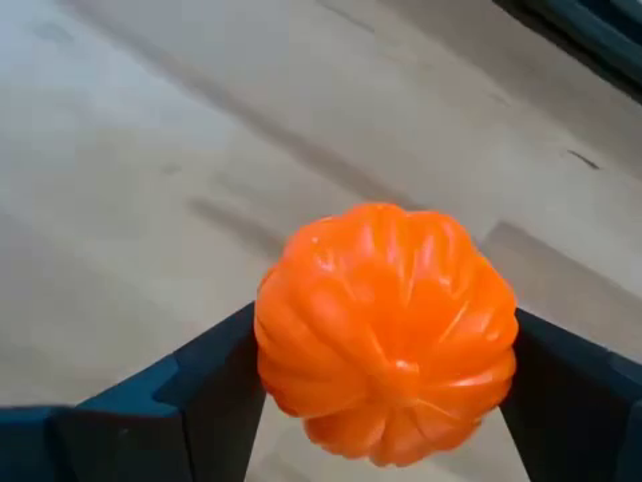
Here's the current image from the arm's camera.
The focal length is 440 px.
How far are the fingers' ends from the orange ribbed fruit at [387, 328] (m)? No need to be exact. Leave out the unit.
0.03
